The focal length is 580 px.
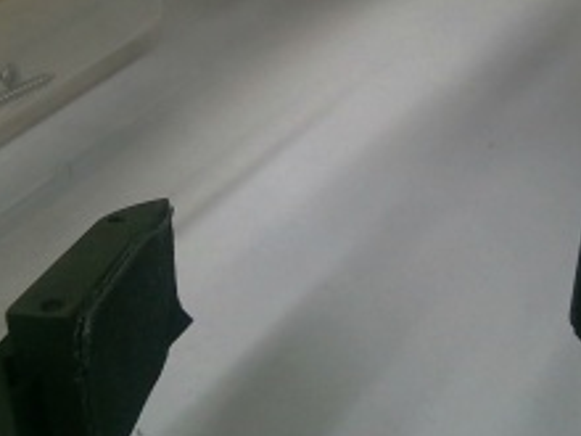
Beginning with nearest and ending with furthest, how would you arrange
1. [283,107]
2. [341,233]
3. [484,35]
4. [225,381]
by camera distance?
[225,381] → [341,233] → [283,107] → [484,35]

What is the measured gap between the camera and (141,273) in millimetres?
82

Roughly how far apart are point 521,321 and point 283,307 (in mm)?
65

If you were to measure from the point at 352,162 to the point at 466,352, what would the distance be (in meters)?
0.066

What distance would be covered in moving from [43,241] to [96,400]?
0.100m

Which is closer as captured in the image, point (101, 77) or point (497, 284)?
point (497, 284)

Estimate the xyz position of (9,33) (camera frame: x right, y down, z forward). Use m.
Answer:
(-0.093, -0.061, 0.194)

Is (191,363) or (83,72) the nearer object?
(191,363)

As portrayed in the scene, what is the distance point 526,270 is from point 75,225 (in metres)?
0.127

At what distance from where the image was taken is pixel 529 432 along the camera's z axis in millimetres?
138

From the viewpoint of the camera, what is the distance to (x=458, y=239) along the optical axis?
0.541 ft

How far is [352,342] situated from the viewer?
0.147 meters

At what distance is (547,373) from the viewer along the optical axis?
146mm

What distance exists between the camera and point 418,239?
16.4cm

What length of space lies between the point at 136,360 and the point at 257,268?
7.8 centimetres

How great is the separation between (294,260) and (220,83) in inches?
2.69

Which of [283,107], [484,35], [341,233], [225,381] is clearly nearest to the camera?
[225,381]

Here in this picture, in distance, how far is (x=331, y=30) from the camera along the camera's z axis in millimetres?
206

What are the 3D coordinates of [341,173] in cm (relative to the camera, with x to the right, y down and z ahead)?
(1.6, -1.4, 17.5)

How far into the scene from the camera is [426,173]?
0.579ft

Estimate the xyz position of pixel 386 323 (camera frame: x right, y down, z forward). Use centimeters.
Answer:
(2.6, 2.8, 15.0)

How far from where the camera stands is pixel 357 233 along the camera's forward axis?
0.538ft

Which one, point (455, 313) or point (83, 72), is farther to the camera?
point (83, 72)
